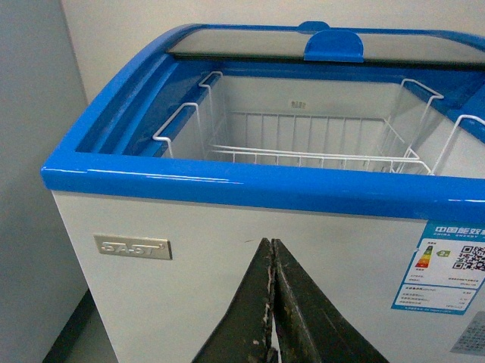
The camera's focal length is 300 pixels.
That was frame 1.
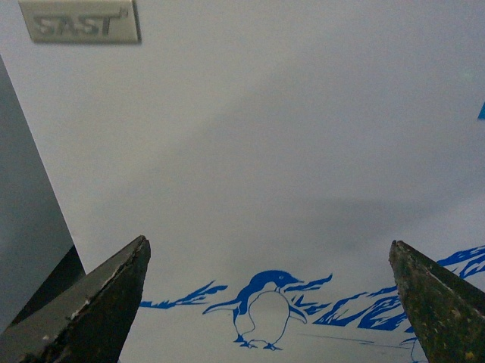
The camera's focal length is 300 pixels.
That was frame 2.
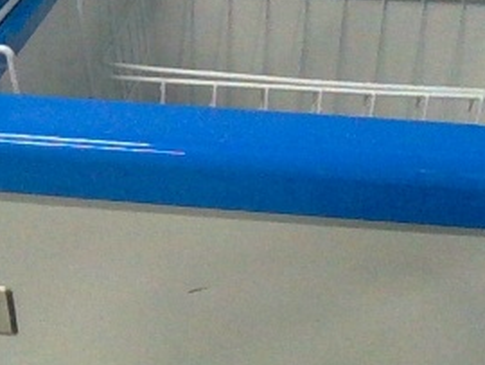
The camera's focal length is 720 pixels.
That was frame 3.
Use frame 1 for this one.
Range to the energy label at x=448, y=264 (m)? 0.245 meters
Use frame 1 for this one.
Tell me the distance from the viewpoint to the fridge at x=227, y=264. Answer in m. 0.266 meters
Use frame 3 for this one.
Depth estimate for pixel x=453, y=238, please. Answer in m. 0.237 meters
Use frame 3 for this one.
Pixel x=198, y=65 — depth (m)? 0.769 meters
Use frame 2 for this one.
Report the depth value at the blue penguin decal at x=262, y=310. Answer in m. 0.285 meters
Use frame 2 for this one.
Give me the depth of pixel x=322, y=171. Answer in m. 0.207 meters
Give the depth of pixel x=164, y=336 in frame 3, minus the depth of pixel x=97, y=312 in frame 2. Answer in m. 0.194 meters
